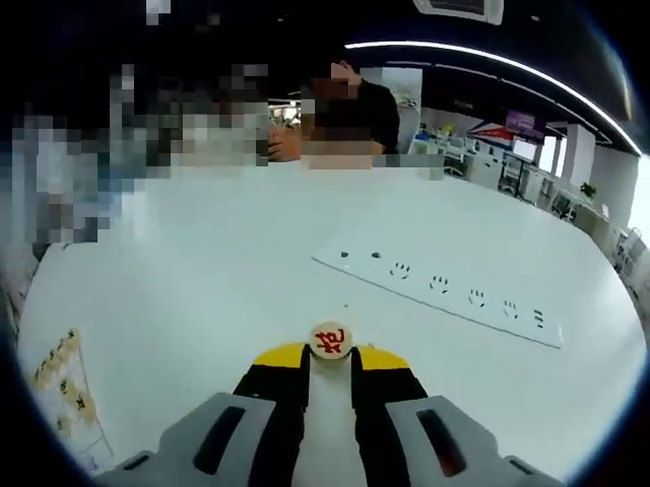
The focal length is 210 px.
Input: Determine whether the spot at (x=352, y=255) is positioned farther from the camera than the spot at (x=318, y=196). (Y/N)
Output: N
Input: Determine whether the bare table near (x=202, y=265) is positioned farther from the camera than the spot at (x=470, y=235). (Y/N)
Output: N
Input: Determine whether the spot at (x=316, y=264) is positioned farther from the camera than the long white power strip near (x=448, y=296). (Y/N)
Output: Y
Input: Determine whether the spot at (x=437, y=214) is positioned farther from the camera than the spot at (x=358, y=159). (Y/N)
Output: N
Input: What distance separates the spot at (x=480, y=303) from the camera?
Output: approximately 0.16 m
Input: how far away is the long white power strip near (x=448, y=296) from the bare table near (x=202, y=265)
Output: approximately 0.26 m
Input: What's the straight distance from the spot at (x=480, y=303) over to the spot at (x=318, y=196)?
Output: approximately 0.32 m
